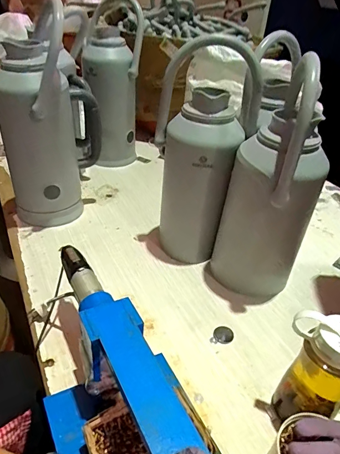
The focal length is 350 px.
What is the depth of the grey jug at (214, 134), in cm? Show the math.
Opposite edges: (222, 34), (182, 262)
Actual size ≈ 48.5 cm
Size in the image = √((222 - 182)² + (262 - 34)²) = 231 px
Distance from the camera = focal length × actual size / size in the image = 350 × 48.5 / 231 = 73.5 cm
